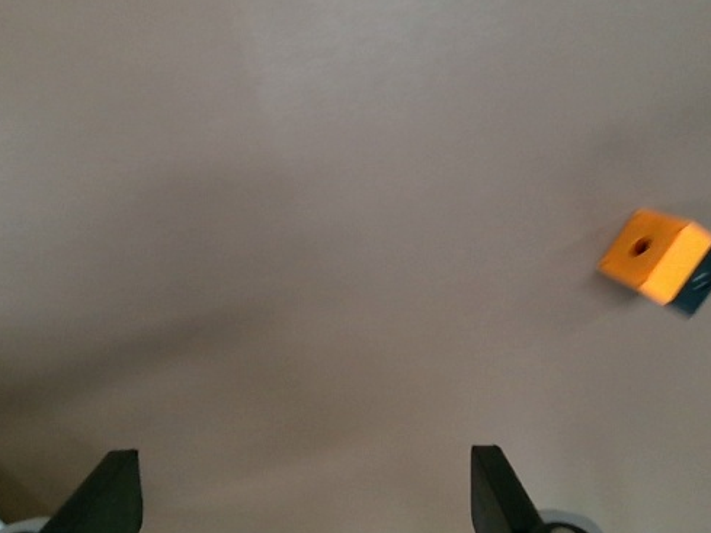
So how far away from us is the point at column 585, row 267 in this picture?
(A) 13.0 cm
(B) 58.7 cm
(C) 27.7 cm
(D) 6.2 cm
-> B
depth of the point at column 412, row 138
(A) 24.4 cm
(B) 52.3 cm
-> B
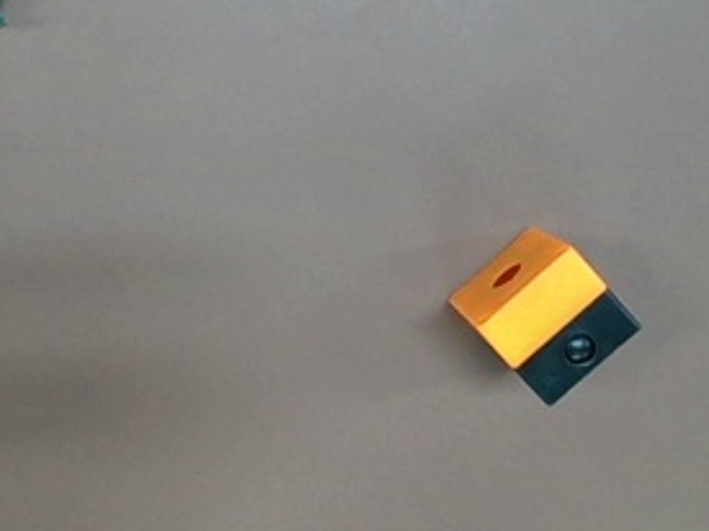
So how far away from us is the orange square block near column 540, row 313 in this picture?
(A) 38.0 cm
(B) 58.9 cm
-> B
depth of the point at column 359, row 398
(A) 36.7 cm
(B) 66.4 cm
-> B
